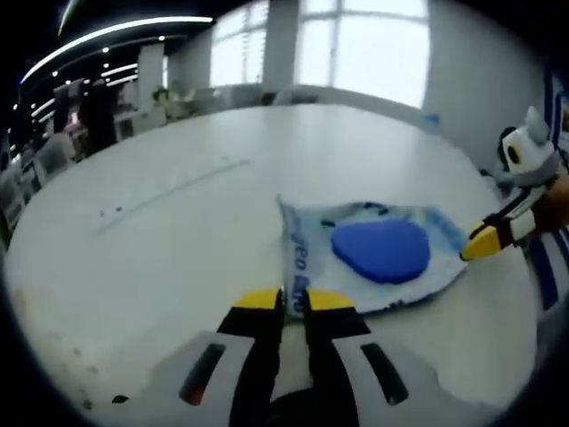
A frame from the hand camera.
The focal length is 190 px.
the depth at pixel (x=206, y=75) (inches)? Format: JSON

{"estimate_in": 126.8}

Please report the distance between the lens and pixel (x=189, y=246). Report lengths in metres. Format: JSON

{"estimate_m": 0.156}

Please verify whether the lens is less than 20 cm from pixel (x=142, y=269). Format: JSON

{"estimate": true}

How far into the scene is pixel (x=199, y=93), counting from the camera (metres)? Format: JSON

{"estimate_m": 2.144}

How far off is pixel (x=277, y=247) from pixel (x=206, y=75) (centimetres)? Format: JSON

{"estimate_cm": 472.1}

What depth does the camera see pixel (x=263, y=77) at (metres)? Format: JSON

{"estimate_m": 2.441}

